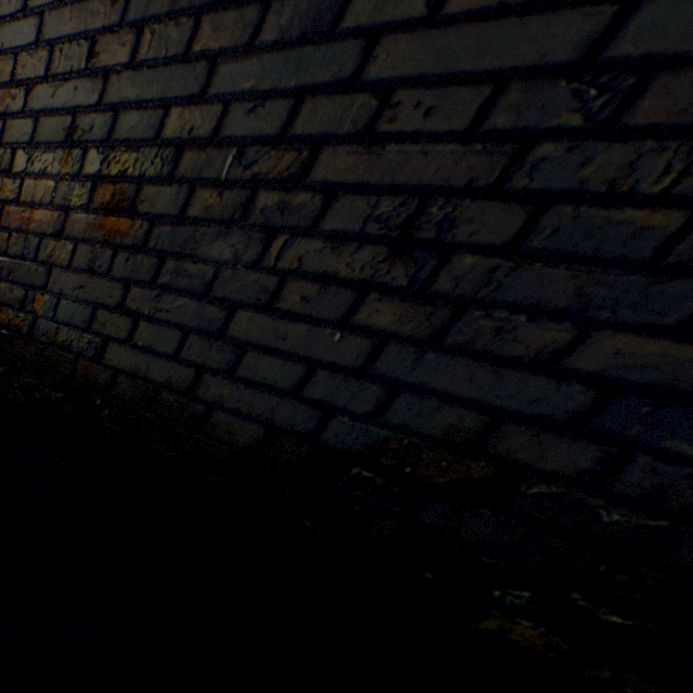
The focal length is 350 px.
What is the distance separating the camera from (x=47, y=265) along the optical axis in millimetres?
1040

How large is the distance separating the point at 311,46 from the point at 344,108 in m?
0.14

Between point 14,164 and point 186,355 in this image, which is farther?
point 14,164

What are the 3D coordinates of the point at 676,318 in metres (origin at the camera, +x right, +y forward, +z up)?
(0.44, 0.46, 0.04)

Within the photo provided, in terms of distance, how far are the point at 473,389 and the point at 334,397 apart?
0.86 ft

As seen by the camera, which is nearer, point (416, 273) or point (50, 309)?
point (416, 273)

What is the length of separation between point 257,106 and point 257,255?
0.29m

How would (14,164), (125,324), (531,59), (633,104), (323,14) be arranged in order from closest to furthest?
1. (633,104)
2. (531,59)
3. (323,14)
4. (125,324)
5. (14,164)

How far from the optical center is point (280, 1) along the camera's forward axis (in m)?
0.64

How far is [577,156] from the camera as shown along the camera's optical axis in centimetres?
48

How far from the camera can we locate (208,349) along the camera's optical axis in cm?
81

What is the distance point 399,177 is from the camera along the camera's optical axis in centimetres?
59

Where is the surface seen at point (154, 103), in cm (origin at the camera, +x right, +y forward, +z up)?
(-44, 79, 56)

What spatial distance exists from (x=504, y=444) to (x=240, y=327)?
0.56 metres

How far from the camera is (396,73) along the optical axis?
0.57 metres

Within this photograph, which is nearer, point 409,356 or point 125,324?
point 409,356

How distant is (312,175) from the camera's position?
0.65 meters

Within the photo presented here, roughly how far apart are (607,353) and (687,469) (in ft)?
0.60

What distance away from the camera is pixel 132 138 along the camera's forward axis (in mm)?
835

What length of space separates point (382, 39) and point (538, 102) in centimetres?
28

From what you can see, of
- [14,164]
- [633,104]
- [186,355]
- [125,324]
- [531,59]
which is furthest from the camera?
[14,164]

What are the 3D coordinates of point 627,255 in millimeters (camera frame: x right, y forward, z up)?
(383, 473, 125)

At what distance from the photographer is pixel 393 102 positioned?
58 centimetres
